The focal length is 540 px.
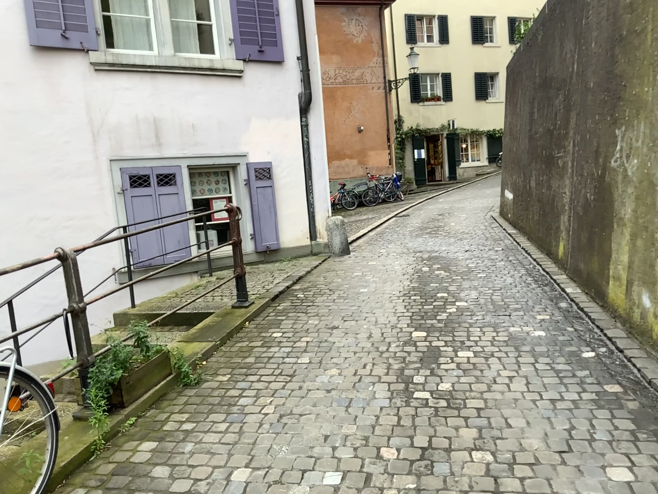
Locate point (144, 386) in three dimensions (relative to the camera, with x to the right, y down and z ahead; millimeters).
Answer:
(-1069, 825, 3227)

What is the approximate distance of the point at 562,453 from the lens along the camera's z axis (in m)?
2.39

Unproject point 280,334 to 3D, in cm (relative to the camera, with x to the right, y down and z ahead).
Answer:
(-34, 68, 425)

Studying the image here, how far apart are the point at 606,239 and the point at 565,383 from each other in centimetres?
171

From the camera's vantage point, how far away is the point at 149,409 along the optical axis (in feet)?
10.3

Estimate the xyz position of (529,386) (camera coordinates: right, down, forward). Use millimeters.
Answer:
(1162, 781, 3055)

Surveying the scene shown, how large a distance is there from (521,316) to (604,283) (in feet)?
2.38

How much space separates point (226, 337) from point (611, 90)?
3.64 meters

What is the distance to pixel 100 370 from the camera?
9.68ft

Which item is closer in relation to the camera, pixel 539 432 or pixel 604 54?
pixel 539 432

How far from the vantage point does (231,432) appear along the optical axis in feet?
9.21

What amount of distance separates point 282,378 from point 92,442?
116cm

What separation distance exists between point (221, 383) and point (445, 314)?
194cm

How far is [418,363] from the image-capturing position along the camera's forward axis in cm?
349

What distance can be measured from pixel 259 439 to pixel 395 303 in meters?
2.38

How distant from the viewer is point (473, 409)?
284 centimetres

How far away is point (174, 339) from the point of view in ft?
12.7

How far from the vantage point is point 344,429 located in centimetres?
274

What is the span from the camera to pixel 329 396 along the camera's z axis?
3.12 m
